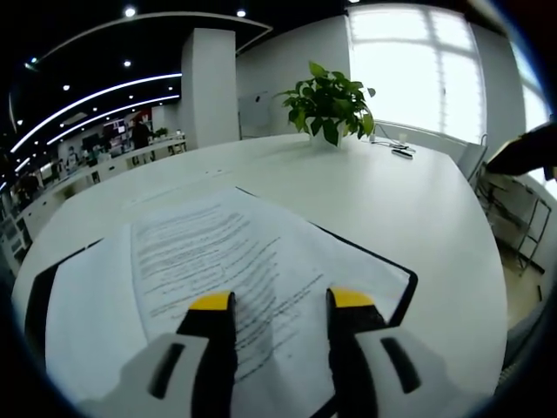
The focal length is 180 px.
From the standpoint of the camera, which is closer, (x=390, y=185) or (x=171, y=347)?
(x=171, y=347)

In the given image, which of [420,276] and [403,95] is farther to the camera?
[403,95]

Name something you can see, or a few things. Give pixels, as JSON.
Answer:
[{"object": "open black folder", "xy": [40, 300]}]

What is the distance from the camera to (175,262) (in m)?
0.145

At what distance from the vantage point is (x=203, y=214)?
226mm

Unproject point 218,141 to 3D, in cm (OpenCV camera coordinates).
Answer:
(-94.0, -102.8, 255.4)

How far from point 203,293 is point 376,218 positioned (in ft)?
0.719

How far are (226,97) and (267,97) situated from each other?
720 millimetres

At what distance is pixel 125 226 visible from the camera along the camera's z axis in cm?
19.8

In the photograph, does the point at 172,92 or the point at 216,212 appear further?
the point at 172,92

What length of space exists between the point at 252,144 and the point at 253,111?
8.520 ft

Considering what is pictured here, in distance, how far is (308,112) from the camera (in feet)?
2.020

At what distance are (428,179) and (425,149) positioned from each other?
1.094 metres

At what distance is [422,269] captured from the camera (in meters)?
0.134

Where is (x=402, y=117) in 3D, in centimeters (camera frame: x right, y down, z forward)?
(139.8, -104.3, 156.7)

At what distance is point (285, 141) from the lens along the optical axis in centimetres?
90.9

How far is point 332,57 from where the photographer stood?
5.824 feet

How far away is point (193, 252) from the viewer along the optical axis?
158mm
